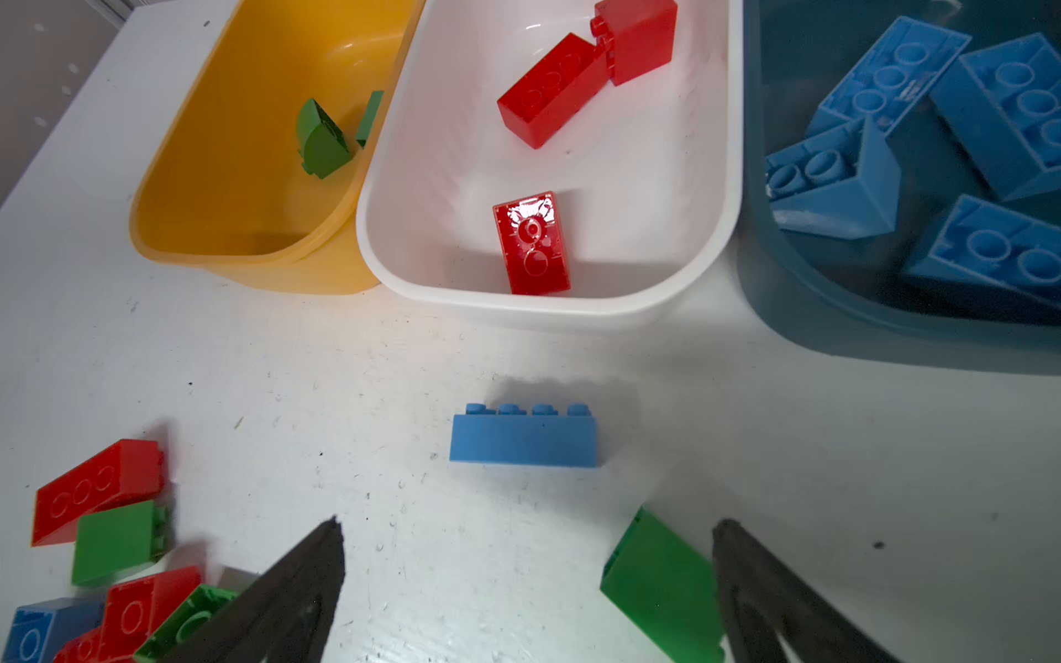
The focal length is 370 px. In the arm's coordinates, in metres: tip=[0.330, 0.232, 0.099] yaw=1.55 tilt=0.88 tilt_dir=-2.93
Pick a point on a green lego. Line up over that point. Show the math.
Green lego: pixel (119, 544)
Where the gripper would land: (576, 514)
Error right in the picture ≈ -0.250 m
Error up in the picture ≈ -0.015 m
Picture right, in the arm's axes = (cos(yaw), sin(yaw)) = (cos(1.55), sin(1.55)) = (0.021, 1.000)
Picture up, in the arm's axes = (-sin(yaw), cos(yaw)) = (-1.000, 0.021)
Move = error right × picture right + error up × picture up = -0.250 × (0.021, 1.000) + (-0.015) × (-1.000, 0.021) = (0.010, -0.250) m
Goal = tip + move = (0.330, 0.232) + (0.010, -0.250) = (0.340, -0.018) m
Distance to move = √(0.010² + (-0.250)²) = 0.250 m
Lined up before moving (within 0.02 m)? 0.250 ≥ 0.02, so no
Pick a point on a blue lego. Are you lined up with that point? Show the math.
Blue lego: pixel (503, 436)
Where the gripper would land: (576, 514)
Error right in the picture ≈ -0.026 m
Error up in the picture ≈ 0.030 m
Picture right, in the arm's axes = (cos(yaw), sin(yaw)) = (cos(1.55), sin(1.55)) = (0.021, 1.000)
Picture up, in the arm's axes = (-sin(yaw), cos(yaw)) = (-1.000, 0.021)
Move = error right × picture right + error up × picture up = -0.026 × (0.021, 1.000) + 0.030 × (-1.000, 0.021) = (-0.031, -0.025) m
Goal = tip + move = (0.330, 0.232) + (-0.031, -0.025) = (0.299, 0.207) m
Distance to move = √((-0.031)² + (-0.025)²) = 0.040 m
Lined up (within 0.02 m)? 0.040 ≥ 0.02, so no
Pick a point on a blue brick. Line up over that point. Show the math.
Blue brick: pixel (893, 77)
Where the gripper would land: (576, 514)
Error right in the picture ≈ 0.166 m
Error up in the picture ≈ 0.180 m
Picture right, in the arm's axes = (cos(yaw), sin(yaw)) = (cos(1.55), sin(1.55)) = (0.021, 1.000)
Picture up, in the arm's axes = (-sin(yaw), cos(yaw)) = (-1.000, 0.021)
Move = error right × picture right + error up × picture up = 0.166 × (0.021, 1.000) + 0.180 × (-1.000, 0.021) = (-0.177, 0.170) m
Goal = tip + move = (0.330, 0.232) + (-0.177, 0.170) = (0.153, 0.402) m
Distance to move = √((-0.177)² + 0.170²) = 0.245 m
Lined up before moving (within 0.02 m)? 0.245 ≥ 0.02, so no
